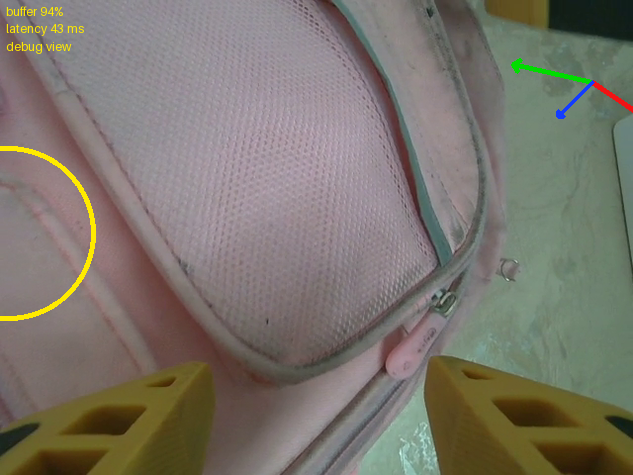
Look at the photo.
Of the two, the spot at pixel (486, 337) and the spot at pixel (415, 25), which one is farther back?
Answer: The spot at pixel (486, 337)
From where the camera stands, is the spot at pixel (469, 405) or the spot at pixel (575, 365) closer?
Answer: The spot at pixel (469, 405)
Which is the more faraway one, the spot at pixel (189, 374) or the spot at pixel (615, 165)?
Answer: The spot at pixel (615, 165)
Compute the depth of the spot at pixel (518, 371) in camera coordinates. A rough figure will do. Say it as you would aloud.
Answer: Twenty-six centimetres
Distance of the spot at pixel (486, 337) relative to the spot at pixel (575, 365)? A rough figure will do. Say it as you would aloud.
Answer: Eight centimetres
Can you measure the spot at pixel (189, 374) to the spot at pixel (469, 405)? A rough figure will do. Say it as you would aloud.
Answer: Six centimetres
